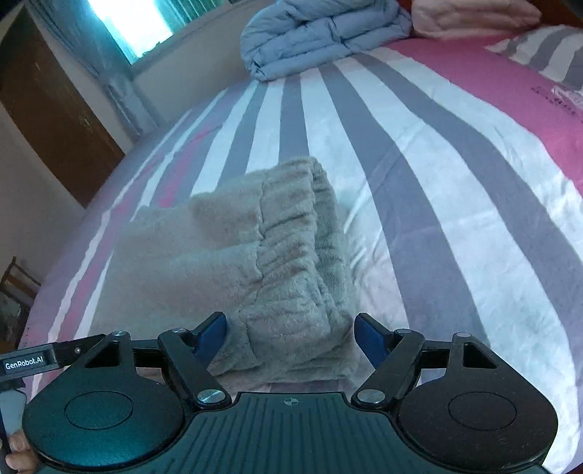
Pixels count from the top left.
measured depth of point <117, 353>:
0.075 meters
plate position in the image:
plate not visible
bed pixel:
<455, 190>
true distance point <363, 190> to the folded blue quilt located at <321, 37>:
0.642 meters
